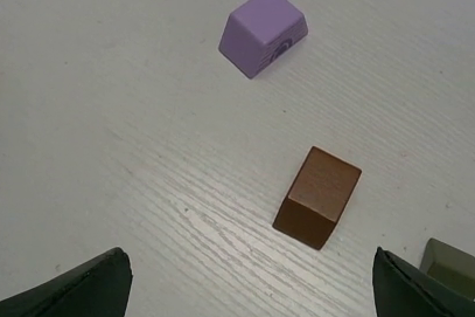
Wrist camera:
Question: What's the spatial distance between the dark grey-brown block near (452,267) and the lilac block near (263,32)?
Answer: 16.6 cm

Question: the lilac block near (263,32), width
Answer: 5.0 cm

